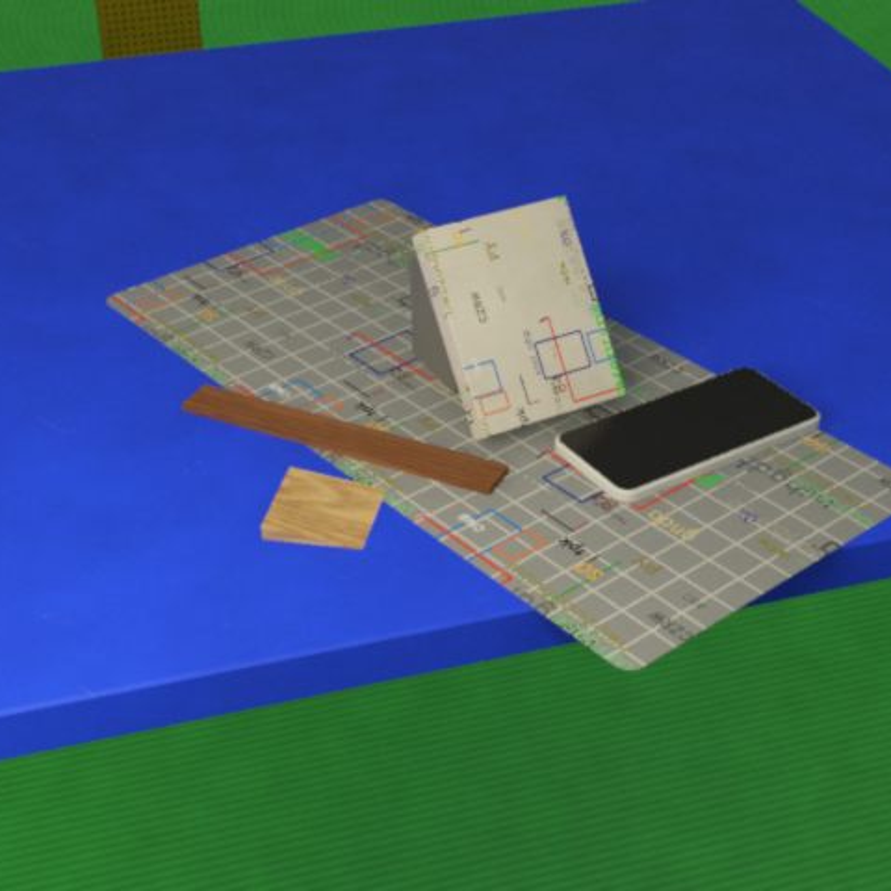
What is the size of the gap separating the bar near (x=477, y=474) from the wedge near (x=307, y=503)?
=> 2 cm
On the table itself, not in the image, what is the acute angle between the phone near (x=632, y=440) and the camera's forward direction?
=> 59 degrees
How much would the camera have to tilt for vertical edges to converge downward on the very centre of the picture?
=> 56 degrees
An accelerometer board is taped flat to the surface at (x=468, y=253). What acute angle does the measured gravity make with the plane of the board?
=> 37 degrees
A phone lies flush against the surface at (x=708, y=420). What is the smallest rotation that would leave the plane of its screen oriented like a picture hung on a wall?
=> 90 degrees
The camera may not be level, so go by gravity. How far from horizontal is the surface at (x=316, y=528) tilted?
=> 9 degrees
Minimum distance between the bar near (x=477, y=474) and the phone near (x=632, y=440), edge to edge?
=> 3 cm
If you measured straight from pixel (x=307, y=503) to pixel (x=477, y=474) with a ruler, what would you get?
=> 9 cm
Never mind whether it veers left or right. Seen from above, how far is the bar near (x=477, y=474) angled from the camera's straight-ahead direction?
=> 62 degrees
